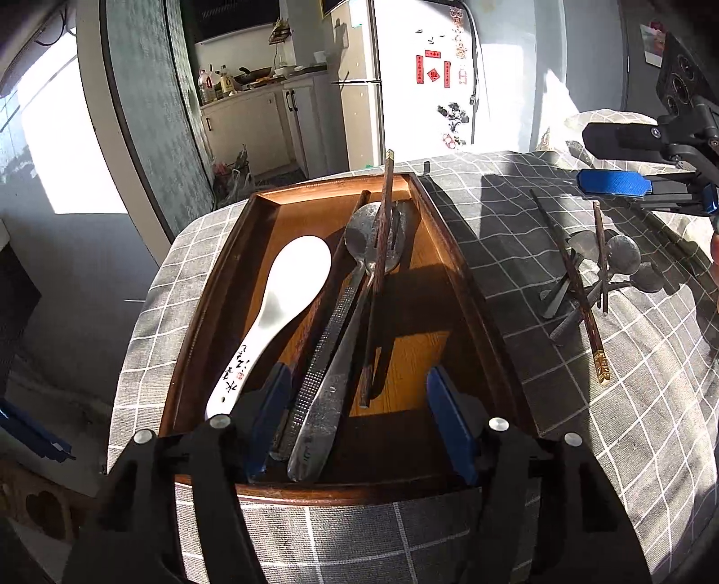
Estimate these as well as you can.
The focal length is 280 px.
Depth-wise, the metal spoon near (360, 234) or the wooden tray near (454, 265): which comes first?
the wooden tray

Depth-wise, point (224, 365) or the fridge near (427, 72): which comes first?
point (224, 365)

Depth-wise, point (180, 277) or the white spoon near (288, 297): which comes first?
the white spoon near (288, 297)

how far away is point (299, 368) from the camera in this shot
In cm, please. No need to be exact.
14 centimetres

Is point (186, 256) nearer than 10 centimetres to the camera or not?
nope

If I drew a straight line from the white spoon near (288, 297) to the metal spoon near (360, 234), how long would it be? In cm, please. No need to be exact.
8 centimetres

